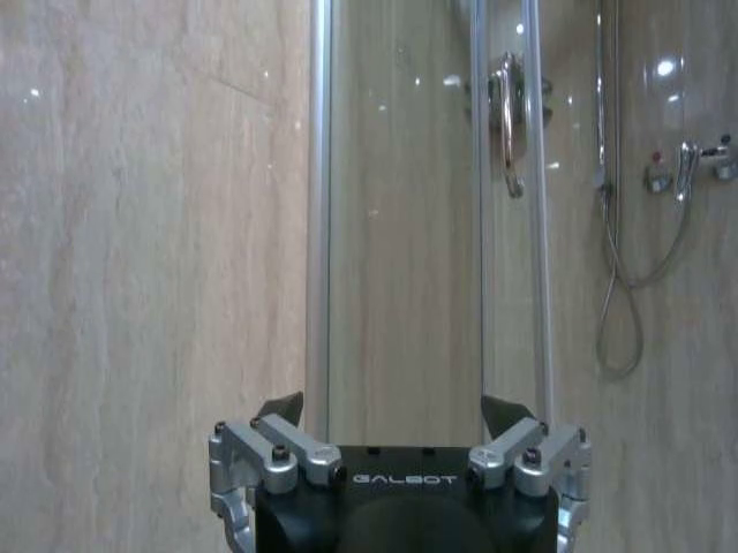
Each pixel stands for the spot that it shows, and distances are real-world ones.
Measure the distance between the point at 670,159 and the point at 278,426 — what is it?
130.7 cm

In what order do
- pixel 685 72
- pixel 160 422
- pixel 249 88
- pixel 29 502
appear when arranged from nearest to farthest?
pixel 29 502 < pixel 160 422 < pixel 249 88 < pixel 685 72

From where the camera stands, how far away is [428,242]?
2.050ft

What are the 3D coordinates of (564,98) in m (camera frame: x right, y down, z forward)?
(0.658, -0.463, 1.277)

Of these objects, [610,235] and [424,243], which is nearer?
[424,243]

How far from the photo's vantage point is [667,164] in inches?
41.97

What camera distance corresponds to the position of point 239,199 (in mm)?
706

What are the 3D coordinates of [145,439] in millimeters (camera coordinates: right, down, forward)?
(-356, 190, 588)

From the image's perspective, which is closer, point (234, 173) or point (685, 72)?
point (234, 173)

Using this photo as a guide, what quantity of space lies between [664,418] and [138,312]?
1.292 meters

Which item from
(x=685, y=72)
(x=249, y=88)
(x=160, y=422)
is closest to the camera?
(x=160, y=422)

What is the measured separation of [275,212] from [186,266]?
19.1 centimetres

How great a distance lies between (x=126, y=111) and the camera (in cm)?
58.1

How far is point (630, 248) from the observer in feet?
3.674

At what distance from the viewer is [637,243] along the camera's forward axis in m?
1.107

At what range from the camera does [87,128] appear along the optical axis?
1.791ft

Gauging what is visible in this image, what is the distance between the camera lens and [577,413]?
1.177m

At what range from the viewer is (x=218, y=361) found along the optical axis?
0.670 meters

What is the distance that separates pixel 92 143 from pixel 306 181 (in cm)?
37.5

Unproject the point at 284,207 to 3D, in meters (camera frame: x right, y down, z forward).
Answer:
(-0.181, -0.110, 0.774)

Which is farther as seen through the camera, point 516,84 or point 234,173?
point 234,173

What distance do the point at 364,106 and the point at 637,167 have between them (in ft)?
2.915

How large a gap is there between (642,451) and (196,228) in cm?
124.0
